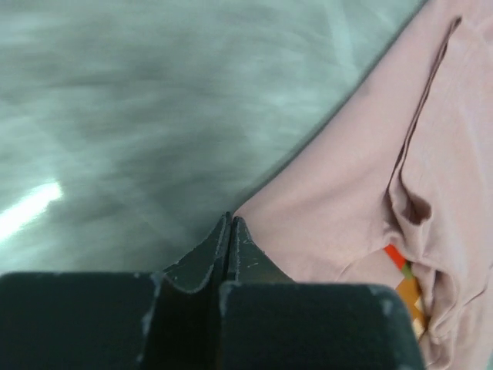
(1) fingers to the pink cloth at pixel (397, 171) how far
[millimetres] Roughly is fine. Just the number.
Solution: 126
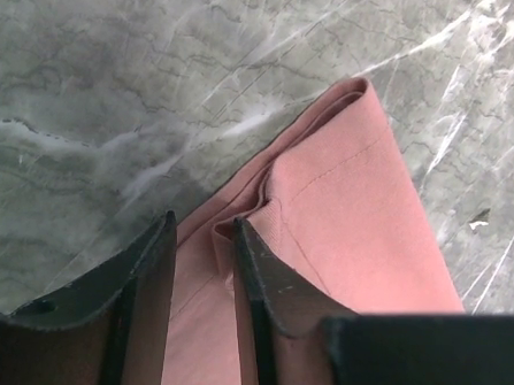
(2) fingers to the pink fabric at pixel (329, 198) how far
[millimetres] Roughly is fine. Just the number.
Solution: 62
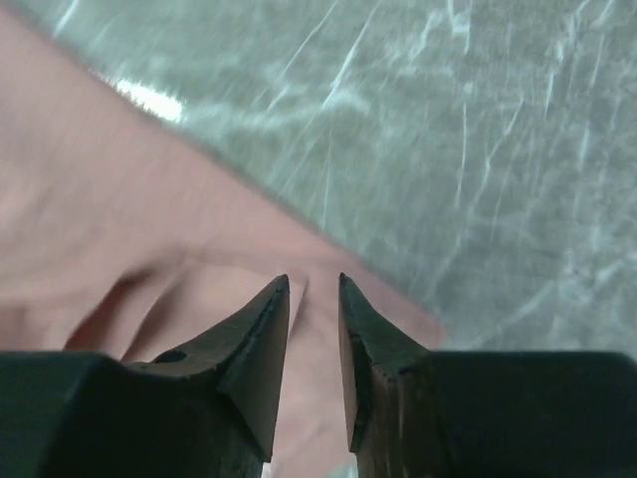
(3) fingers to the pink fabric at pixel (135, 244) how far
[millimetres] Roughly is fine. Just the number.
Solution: 100
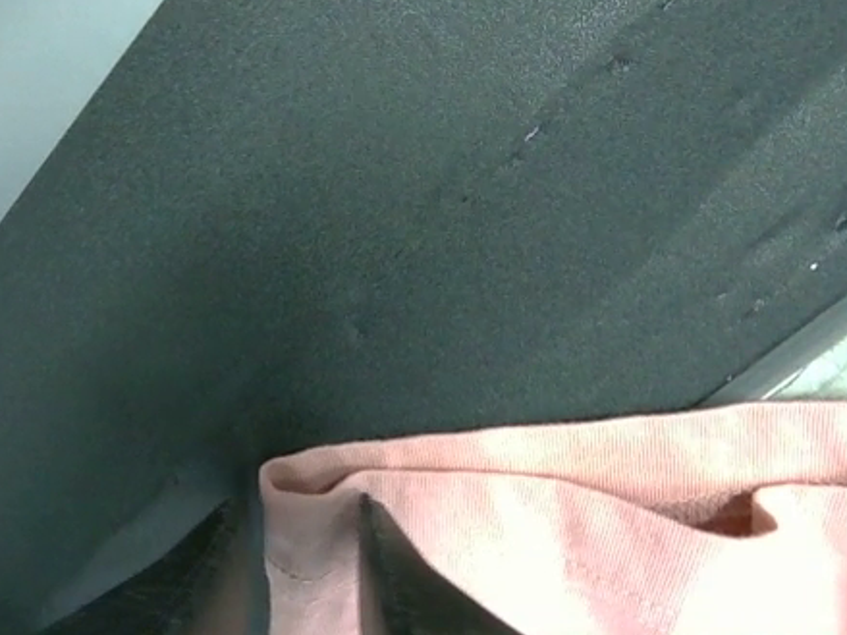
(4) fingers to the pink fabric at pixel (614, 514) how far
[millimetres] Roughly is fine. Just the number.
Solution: 60
